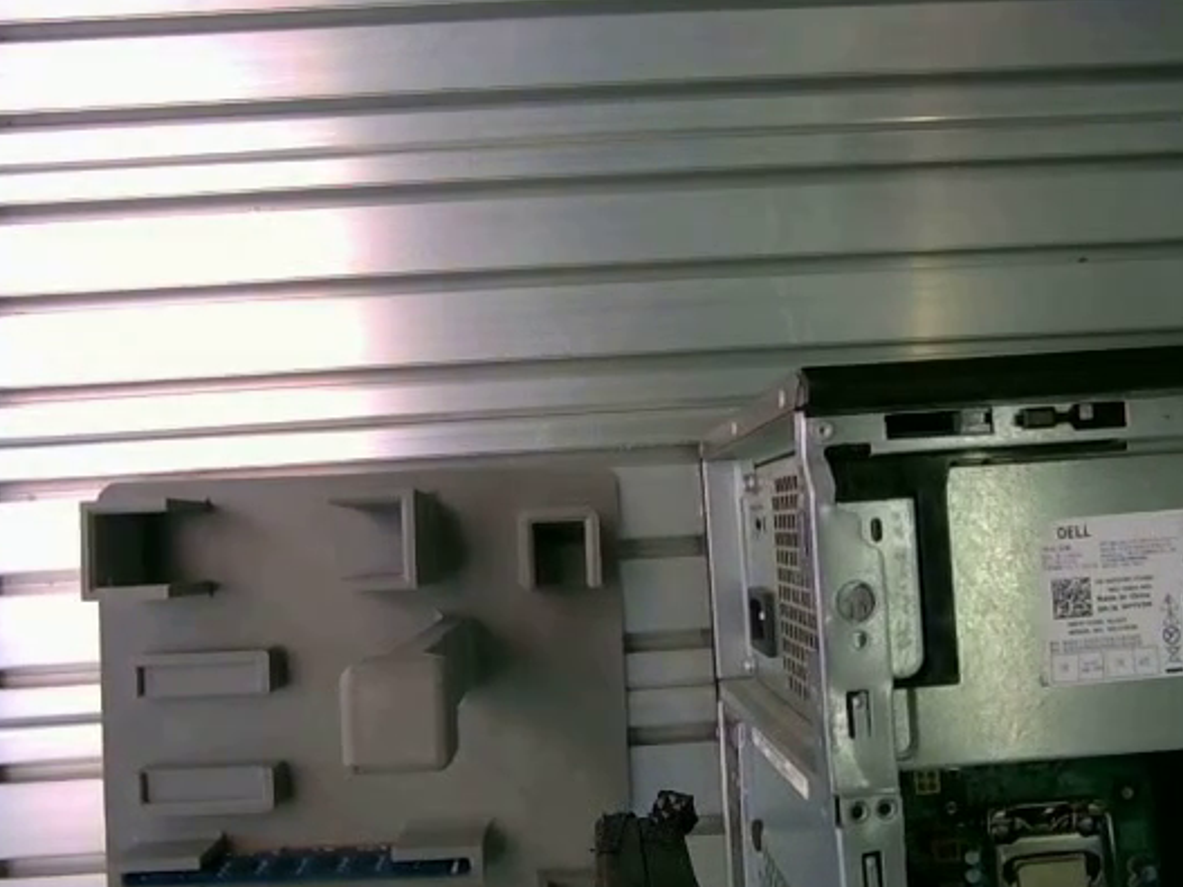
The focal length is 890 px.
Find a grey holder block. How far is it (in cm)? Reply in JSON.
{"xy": [402, 695], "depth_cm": 23.4}
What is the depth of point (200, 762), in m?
0.37
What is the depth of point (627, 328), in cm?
38.5
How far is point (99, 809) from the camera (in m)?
0.37
